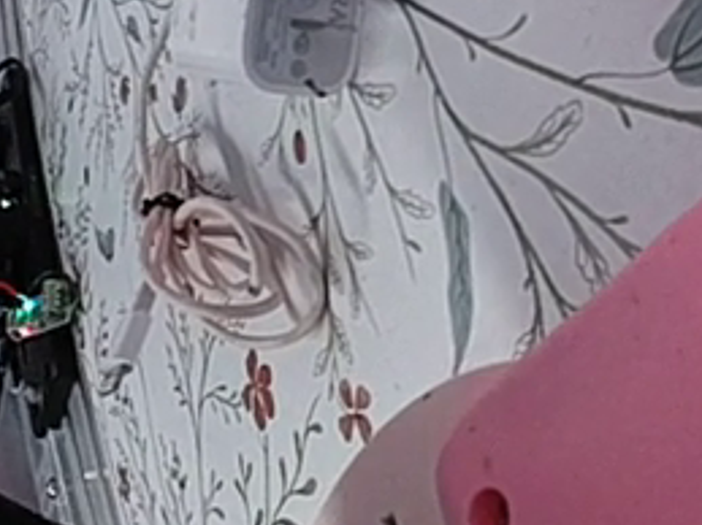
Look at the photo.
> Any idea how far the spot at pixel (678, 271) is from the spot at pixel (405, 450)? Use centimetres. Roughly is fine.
Straight line: 6 cm.
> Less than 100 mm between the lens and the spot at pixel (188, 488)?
no
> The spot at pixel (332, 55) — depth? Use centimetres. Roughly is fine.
Roughly 19 cm.
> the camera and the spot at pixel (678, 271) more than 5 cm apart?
yes
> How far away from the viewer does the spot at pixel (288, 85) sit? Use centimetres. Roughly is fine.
I'd say 18 cm.
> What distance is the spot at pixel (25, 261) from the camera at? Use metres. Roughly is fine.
The depth is 0.43 m.
